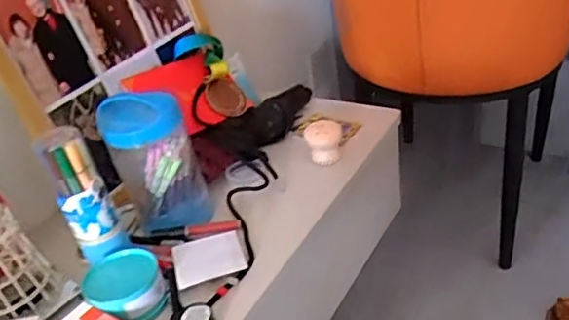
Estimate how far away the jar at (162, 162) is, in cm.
66.4
